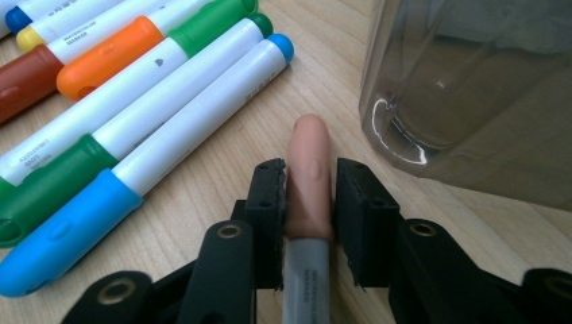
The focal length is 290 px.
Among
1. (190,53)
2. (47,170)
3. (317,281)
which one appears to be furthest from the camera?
(190,53)

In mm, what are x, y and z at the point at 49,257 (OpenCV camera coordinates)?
(-75, 30, 92)

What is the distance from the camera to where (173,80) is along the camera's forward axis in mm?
119

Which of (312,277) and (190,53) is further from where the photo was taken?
(190,53)

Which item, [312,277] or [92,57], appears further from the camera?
[92,57]

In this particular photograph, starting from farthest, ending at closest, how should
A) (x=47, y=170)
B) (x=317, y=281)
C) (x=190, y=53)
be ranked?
(x=190, y=53), (x=47, y=170), (x=317, y=281)

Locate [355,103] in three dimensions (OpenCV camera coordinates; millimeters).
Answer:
(31, -26, 130)

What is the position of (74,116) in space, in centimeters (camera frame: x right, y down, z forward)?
(-8.1, -1.7, 11.2)

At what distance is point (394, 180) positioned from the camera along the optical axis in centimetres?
11.6

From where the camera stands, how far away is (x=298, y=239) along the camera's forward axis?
0.082m

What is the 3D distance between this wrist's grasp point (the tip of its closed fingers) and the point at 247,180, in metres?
0.024

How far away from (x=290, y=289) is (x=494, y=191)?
89 millimetres

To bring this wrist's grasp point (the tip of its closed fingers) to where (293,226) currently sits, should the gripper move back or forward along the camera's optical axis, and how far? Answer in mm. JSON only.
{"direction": "back", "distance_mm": 30}

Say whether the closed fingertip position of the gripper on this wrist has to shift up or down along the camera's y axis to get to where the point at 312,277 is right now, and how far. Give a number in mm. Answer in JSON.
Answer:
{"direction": "down", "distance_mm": 23}

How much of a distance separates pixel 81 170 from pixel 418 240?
0.110 m

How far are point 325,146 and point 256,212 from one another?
3.7 centimetres

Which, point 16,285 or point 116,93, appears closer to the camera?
point 16,285

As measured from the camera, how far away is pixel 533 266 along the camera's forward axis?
0.339ft

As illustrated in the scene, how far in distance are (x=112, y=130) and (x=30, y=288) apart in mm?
57

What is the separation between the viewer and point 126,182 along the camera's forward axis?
0.334 feet

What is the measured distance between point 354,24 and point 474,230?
10.9 cm

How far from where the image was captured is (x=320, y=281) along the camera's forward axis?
0.076 metres

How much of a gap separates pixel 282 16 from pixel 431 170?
4.10 inches

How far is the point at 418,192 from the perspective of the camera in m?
0.114

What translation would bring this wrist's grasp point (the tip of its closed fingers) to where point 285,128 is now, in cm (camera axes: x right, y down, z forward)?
(-0.9, -2.1, 1.3)

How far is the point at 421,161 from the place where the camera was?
11.3cm

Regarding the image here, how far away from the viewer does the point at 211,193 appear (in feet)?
0.376
